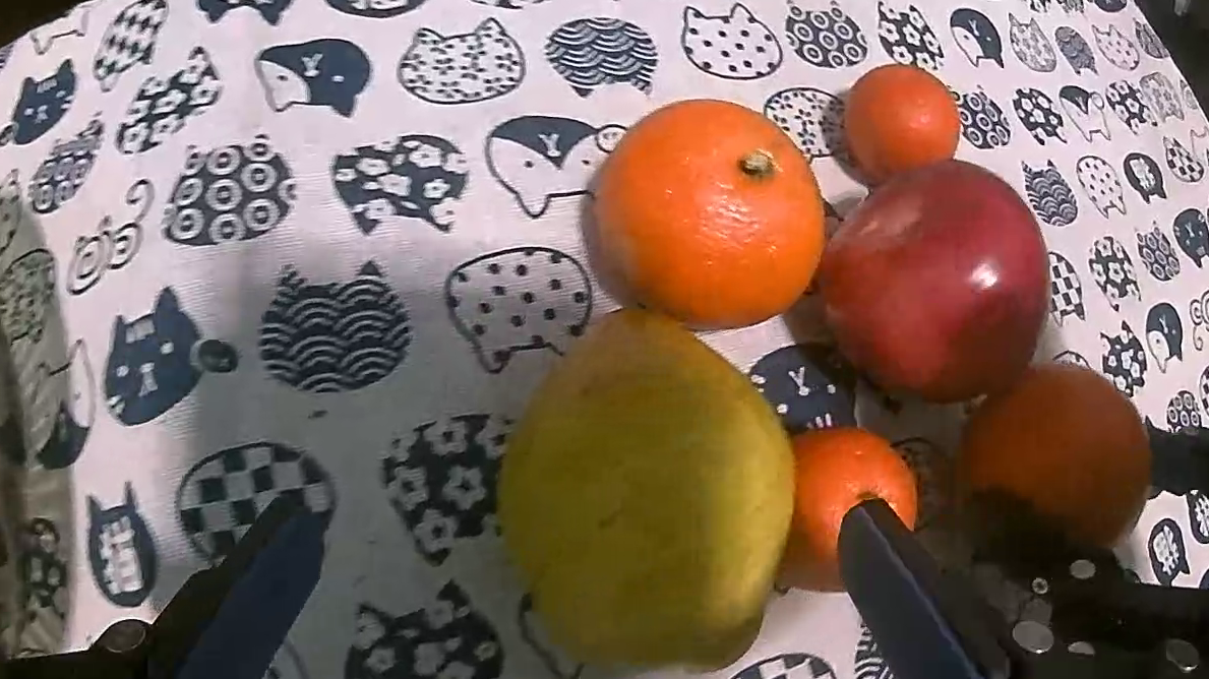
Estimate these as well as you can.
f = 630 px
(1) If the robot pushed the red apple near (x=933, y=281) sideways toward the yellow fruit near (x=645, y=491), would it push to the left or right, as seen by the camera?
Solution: Left.
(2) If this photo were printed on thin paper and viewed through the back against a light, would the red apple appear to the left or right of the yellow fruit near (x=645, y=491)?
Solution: Left.
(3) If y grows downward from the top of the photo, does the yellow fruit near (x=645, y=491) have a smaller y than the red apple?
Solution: No.
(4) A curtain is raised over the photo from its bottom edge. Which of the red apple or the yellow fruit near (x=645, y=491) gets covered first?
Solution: The yellow fruit.
